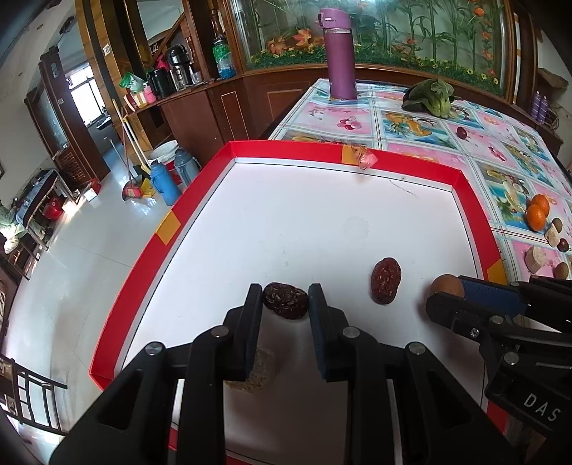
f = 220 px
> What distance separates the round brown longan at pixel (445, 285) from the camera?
103 millimeters.
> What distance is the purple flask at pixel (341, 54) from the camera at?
329 millimeters.
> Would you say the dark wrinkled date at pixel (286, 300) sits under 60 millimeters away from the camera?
No.
